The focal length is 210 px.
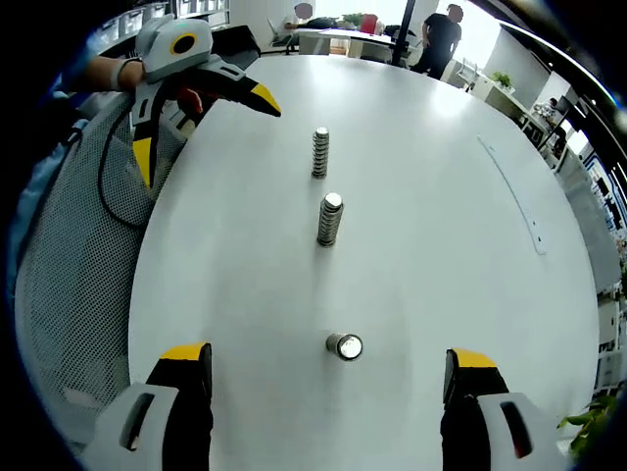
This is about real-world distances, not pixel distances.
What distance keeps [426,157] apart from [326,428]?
346 millimetres

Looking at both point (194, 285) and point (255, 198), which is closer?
point (194, 285)

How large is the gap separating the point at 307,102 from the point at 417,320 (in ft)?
1.197

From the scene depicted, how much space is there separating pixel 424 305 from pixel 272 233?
15.6 cm

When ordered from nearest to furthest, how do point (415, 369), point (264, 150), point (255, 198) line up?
point (415, 369) → point (255, 198) → point (264, 150)

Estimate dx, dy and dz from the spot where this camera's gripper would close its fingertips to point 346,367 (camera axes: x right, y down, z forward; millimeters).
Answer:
(14, 31, 21)

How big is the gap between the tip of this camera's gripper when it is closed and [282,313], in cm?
5.2

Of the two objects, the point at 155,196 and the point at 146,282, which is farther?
the point at 155,196

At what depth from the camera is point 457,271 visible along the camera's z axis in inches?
7.38

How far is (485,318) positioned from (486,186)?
21.9cm

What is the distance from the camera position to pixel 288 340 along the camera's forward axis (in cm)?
15.2

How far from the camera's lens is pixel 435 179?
0.240 m

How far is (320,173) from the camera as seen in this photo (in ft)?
0.697

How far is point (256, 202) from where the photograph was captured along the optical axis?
0.201m

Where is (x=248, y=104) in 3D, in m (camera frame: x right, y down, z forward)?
(-0.087, -0.170, 0.186)

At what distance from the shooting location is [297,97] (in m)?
0.304

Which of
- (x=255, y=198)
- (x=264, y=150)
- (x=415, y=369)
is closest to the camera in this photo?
(x=415, y=369)

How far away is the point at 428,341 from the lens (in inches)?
6.20

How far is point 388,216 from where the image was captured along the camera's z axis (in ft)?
0.678

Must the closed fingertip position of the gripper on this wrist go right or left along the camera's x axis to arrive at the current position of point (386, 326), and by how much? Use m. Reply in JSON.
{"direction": "right", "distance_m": 0.050}

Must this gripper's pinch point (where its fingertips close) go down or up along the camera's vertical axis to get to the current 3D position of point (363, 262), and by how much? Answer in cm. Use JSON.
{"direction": "up", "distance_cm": 5.1}

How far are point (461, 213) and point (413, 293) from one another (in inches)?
5.37

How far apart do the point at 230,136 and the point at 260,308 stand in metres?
0.242

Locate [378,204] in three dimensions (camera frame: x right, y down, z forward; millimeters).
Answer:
(59, -49, 212)

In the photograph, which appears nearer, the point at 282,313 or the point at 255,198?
the point at 282,313

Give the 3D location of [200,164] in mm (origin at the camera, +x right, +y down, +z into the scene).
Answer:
(-161, -114, 222)

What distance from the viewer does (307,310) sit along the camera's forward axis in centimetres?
16.3
